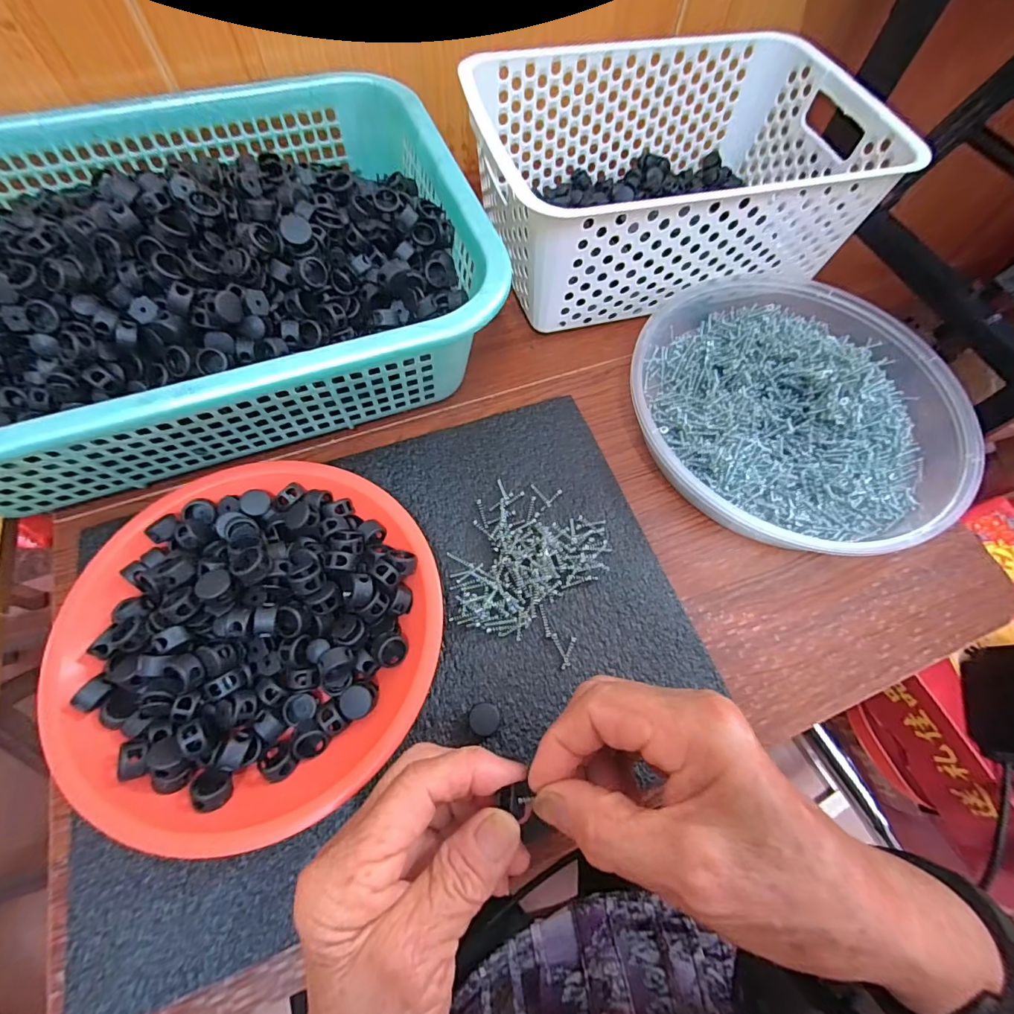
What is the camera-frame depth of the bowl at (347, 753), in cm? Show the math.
Edge pixels: (41, 661), (438, 659)
Actual size across the line of sight ≈ 21.2 cm
Apparent size = √((438 - 41)² + (661 - 659)²) = 397 px
Focal length ≈ 460 px
Depth = focal length · actual size / apparent size = 460 · 21.2 / 397 = 24.6 cm
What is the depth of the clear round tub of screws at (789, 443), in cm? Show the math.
Edge pixels: (635, 414), (977, 417)
Actual size across the line of sight ≈ 25.4 cm
Apparent size = √((977 - 635)² + (417 - 414)²) = 342 px
Depth = focal length · actual size / apparent size = 460 · 25.4 / 342 = 34.2 cm
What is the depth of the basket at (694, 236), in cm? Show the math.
Edge pixels: (491, 221), (927, 144)
Actual size across the line of sight ≈ 36.8 cm
Apparent size = √((927 - 491)² + (221 - 144)²) = 443 px
Depth = focal length · actual size / apparent size = 460 · 36.8 / 443 = 38.2 cm
